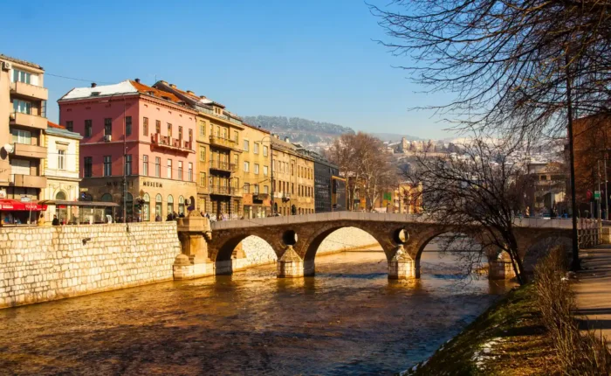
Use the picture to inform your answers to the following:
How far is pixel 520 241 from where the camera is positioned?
119ft

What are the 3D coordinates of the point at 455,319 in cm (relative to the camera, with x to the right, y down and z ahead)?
(572, 502, 2381)

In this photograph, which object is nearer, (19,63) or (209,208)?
(19,63)

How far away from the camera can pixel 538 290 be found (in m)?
9.45

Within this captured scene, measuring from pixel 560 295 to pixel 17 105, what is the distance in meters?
35.0

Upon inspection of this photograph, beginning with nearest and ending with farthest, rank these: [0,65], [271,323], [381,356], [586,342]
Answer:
[586,342] < [381,356] < [271,323] < [0,65]

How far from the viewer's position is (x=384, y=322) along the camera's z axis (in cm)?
2336

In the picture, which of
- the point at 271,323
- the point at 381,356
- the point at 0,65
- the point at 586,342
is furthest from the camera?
the point at 0,65

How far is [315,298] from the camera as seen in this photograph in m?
30.2

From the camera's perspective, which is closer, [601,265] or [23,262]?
[601,265]

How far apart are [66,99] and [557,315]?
147ft

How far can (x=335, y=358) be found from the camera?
17328 millimetres

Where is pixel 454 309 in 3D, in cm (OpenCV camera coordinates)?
(623, 510, 2611)

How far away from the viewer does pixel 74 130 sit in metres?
45.9

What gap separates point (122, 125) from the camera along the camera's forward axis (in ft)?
147

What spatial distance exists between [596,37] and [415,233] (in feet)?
110

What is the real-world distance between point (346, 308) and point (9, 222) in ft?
61.3

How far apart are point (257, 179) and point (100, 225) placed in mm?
31214

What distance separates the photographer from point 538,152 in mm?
10086

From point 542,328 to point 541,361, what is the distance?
1.85 metres

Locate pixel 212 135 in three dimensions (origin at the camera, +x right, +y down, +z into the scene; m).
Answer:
(-8.13, -4.54, 54.56)

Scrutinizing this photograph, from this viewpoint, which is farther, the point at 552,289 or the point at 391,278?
the point at 391,278

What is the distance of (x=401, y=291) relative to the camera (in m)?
32.5
